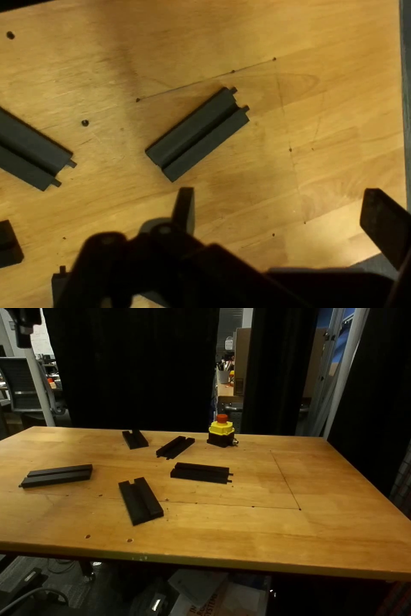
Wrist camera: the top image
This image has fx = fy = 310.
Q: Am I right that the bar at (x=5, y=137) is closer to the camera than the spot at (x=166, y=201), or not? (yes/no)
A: yes
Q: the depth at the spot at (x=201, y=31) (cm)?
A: approx. 43.8 cm
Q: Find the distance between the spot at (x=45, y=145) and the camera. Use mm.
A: approx. 431 mm
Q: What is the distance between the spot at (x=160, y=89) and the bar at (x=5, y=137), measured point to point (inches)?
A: approx. 8.2 in
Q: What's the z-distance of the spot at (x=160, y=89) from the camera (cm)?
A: approx. 44.8 cm
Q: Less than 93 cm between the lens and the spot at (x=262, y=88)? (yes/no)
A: yes
